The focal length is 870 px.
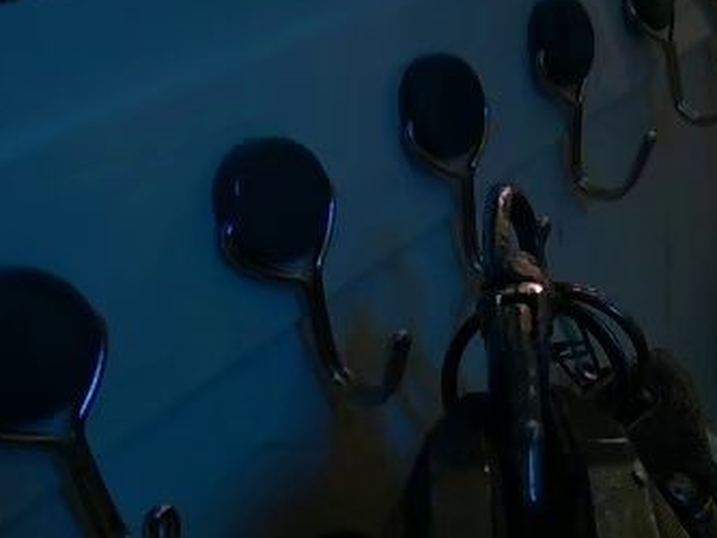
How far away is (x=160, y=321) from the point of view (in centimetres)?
12.1

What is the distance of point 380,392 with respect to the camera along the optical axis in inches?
5.82

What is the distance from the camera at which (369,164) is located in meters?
0.146

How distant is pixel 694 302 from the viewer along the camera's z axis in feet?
0.803

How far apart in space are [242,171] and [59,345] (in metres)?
0.035

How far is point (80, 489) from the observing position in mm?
113

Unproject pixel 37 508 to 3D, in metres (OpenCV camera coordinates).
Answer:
(-0.040, 0.031, 0.112)

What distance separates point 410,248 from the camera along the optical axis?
0.155 metres

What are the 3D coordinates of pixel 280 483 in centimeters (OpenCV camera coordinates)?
(-1.2, 3.5, 13.8)

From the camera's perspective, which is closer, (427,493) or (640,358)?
(427,493)

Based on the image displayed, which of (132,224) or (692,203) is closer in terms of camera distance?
(132,224)

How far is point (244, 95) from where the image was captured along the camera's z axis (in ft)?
0.426

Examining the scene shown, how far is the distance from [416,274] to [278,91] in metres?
0.042

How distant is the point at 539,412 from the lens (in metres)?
0.097

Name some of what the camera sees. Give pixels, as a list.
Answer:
- key ring (515, 285)

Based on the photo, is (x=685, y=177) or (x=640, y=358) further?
(x=685, y=177)

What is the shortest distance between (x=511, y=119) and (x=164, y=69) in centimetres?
7.6
